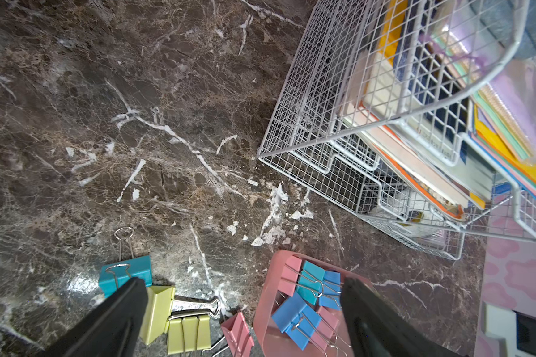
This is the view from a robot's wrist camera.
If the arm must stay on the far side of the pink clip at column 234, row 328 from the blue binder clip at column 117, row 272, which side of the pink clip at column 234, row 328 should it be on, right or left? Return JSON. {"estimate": "right"}
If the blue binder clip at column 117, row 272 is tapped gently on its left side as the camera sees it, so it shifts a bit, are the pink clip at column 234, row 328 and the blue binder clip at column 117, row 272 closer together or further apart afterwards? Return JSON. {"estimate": "closer together"}
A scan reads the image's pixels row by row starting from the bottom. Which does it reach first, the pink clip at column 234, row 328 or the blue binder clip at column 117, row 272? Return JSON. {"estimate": "the pink clip"}
